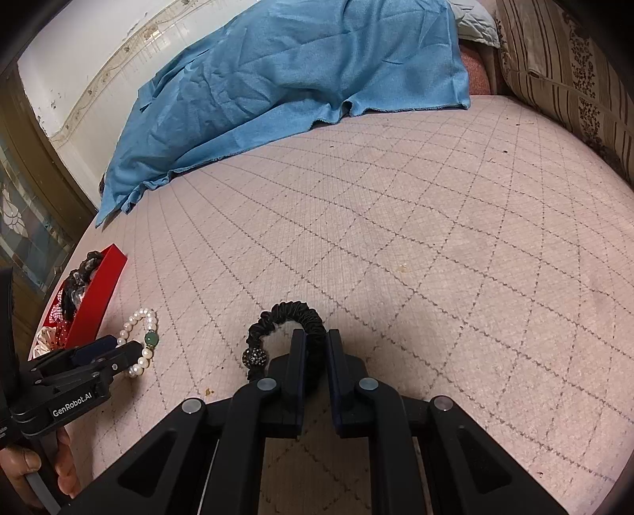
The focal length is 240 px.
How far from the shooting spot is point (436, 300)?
0.391ft

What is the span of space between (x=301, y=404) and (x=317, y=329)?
58 mm

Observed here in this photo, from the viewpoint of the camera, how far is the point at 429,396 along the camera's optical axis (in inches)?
3.55

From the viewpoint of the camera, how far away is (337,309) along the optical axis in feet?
0.449

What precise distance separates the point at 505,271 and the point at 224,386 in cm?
18.0

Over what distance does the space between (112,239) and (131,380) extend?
1.335ft

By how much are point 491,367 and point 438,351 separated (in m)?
0.030

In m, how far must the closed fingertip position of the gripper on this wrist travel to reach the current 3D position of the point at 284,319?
0.023

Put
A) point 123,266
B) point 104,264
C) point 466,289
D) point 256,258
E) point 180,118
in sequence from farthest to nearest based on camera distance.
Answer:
point 180,118 → point 123,266 → point 104,264 → point 256,258 → point 466,289

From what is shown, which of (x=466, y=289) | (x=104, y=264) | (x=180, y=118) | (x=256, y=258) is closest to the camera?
(x=466, y=289)

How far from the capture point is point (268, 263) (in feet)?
0.592

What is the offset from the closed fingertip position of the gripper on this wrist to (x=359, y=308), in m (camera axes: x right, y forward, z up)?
(0.025, 0.003, 0.017)

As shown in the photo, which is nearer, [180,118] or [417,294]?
[417,294]

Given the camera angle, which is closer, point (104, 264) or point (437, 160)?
point (437, 160)

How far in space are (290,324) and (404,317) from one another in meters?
0.064

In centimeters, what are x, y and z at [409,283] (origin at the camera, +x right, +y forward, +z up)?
(5.6, 13.2, -0.5)

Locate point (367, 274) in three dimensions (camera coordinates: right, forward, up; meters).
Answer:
(0.033, 0.145, -0.001)

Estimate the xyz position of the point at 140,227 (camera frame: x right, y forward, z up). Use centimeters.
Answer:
(-30.9, 35.0, 8.2)

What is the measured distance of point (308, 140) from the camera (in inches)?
12.48

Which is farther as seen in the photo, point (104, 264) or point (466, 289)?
point (104, 264)

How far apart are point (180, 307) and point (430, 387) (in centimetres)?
19.0

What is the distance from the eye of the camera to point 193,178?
0.394 metres

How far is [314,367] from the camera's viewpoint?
0.116 metres

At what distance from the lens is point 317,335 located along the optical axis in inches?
4.87

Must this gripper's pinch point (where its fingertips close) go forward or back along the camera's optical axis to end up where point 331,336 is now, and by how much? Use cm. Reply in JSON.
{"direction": "back", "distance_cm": 1.8}

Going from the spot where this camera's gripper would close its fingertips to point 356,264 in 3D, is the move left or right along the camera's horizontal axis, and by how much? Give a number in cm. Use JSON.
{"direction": "right", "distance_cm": 2.7}

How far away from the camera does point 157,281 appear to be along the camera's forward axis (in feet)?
0.726
